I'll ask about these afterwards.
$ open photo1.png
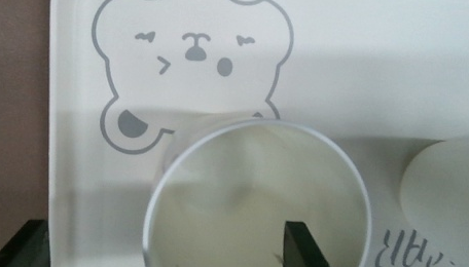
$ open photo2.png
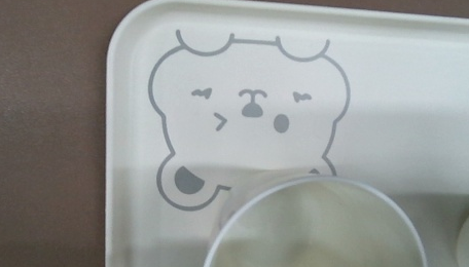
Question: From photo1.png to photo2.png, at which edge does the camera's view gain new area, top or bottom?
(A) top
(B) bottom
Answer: (A) top

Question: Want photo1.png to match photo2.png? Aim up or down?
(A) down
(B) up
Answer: (B) up

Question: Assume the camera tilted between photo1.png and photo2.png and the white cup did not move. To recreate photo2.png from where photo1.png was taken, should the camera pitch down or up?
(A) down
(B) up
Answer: (B) up

